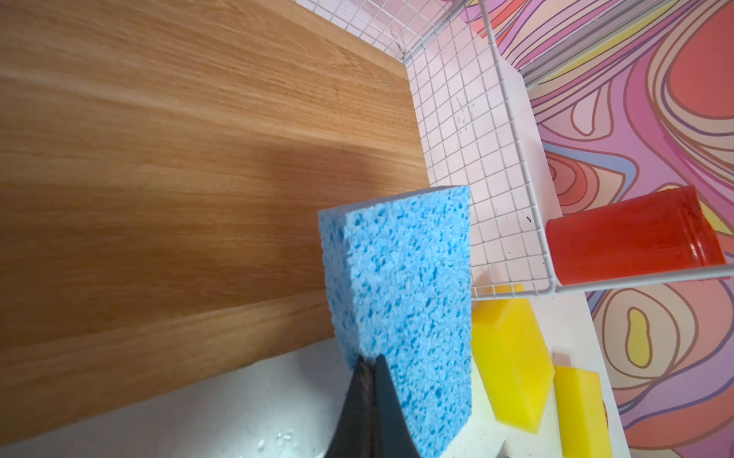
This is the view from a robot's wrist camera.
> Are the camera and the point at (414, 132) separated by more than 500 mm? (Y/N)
N
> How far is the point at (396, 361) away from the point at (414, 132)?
167 mm
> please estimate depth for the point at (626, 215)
330 mm
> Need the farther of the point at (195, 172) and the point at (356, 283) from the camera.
The point at (195, 172)
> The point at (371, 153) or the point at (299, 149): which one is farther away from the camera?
The point at (371, 153)
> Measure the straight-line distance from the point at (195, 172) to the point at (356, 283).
81 mm
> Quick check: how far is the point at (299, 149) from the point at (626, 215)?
415 mm
